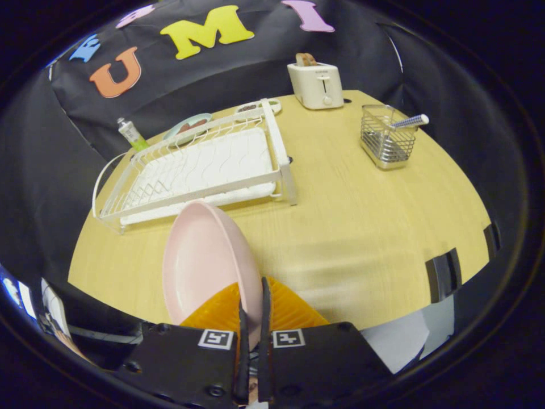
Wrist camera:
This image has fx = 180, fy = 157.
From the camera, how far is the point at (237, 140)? The point at (237, 140) sits about 41.6 cm away.
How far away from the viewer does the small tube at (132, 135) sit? It's 45.9 cm away.
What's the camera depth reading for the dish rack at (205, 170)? 36.2 cm.
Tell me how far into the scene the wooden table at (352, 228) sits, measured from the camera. 23.2 cm, roughly.
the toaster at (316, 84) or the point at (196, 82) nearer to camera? The toaster at (316, 84), I think.
